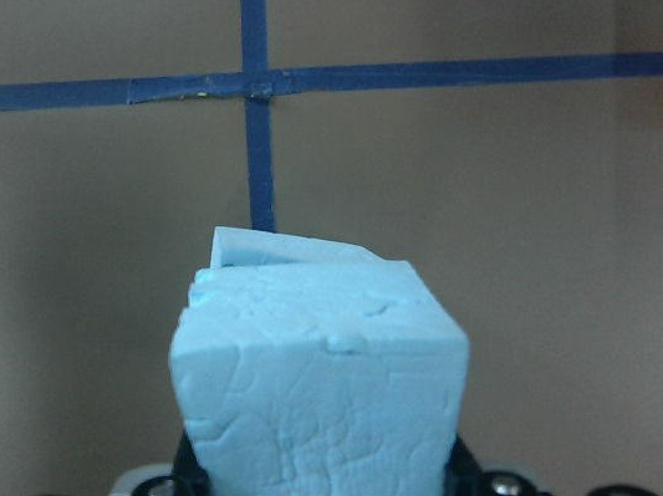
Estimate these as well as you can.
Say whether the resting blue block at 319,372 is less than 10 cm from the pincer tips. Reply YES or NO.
YES.
